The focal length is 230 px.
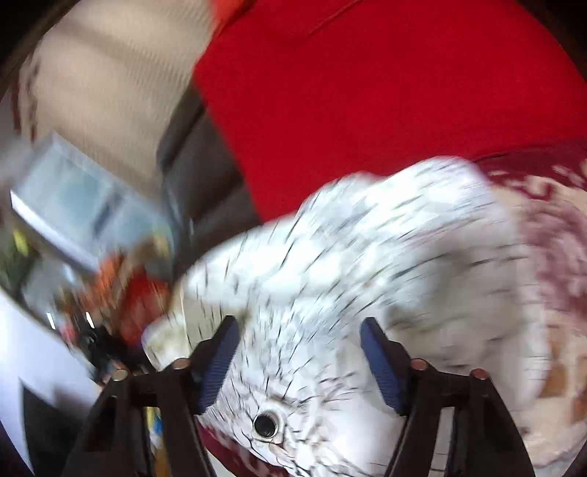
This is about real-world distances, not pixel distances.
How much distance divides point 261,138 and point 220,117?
125mm

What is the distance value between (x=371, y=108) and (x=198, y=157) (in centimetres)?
46.9

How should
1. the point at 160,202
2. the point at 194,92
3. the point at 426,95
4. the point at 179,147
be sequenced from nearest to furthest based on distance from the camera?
the point at 426,95 < the point at 194,92 < the point at 179,147 < the point at 160,202

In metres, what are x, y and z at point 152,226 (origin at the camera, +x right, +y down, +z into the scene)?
(-0.752, -0.164, 1.002)

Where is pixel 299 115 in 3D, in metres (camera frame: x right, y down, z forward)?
(0.004, -0.219, 0.298)

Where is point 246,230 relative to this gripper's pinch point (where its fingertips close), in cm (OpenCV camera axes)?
(-11.2, -9.7, 36.7)

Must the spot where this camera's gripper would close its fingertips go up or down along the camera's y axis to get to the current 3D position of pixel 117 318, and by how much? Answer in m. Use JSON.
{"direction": "down", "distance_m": 0.154}

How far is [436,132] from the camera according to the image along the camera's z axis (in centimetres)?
20.6

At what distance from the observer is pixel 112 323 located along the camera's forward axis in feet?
1.644

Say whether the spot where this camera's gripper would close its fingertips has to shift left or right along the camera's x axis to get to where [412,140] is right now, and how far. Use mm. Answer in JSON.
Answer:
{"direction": "right", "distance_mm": 146}

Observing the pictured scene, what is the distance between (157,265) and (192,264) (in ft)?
0.494

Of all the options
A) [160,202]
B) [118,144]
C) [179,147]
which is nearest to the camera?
[179,147]

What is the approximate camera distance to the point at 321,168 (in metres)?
0.319

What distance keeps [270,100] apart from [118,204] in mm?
1042

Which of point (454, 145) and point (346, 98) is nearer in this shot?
point (454, 145)

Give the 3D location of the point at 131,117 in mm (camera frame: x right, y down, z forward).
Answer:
(-693, -592, 619)

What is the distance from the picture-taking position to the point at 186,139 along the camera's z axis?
1.712 ft

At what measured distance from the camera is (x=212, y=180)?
54.8 cm

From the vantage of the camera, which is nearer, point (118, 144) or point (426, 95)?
point (426, 95)

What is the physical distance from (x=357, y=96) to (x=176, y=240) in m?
0.855

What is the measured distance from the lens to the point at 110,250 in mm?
838

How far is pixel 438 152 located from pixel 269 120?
0.266 meters

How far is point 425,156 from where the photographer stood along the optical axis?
229mm

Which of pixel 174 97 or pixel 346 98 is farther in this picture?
pixel 174 97

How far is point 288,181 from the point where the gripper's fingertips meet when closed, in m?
0.283

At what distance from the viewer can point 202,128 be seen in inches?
18.20

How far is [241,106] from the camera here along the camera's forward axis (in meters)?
0.342
